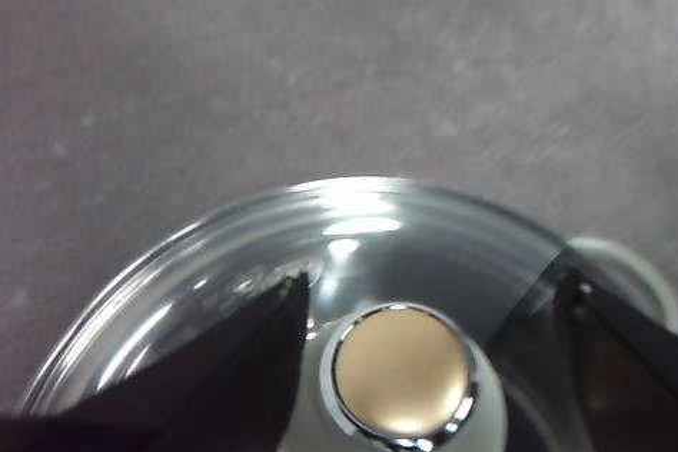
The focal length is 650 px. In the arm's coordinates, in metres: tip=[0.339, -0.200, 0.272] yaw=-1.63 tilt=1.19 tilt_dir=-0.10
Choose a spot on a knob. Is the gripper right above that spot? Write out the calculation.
Knob: at (402, 378)
Going straight down, the gripper lands at: (406, 435)
Gap right in the image: about -0.002 m
Gap up in the image: about 0.015 m
Image right, in the arm's axes = (cos(yaw), sin(yaw)) = (cos(-1.63), sin(-1.63)) = (-0.059, -0.998)
Image up, in the arm's axes = (-sin(yaw), cos(yaw)) = (0.998, -0.059)
Move = gap right * image right + gap up * image up = -0.002 * (-0.059, -0.998) + 0.015 * (0.998, -0.059) = (0.015, 0.001) m
Goal = tip + move = (0.339, -0.200) + (0.015, 0.001) = (0.354, -0.199) m
Length of the move = sqrt(0.015^2 + 0.001^2) = 0.015 m
Lined up (within 0.02 m)? 0.015 < 0.02, so yes
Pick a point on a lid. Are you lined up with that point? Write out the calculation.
Lid: at (225, 273)
Going straight down, the gripper lands at: (406, 435)
Gap right in the image: about -0.074 m
Gap up in the image: about 0.090 m
Image right, in the arm's axes = (cos(yaw), sin(yaw)) = (cos(-1.63), sin(-1.63)) = (-0.059, -0.998)
Image up, in the arm's axes = (-sin(yaw), cos(yaw)) = (0.998, -0.059)
Move = gap right * image right + gap up * image up = -0.074 * (-0.059, -0.998) + 0.090 * (0.998, -0.059) = (0.094, 0.069) m
Goal = tip + move = (0.339, -0.200) + (0.094, 0.069) = (0.433, -0.131) m
Length of the move = sqrt(0.094^2 + 0.069^2) = 0.117 m
Lined up (within 0.02 m)? 0.117 >= 0.02, so no
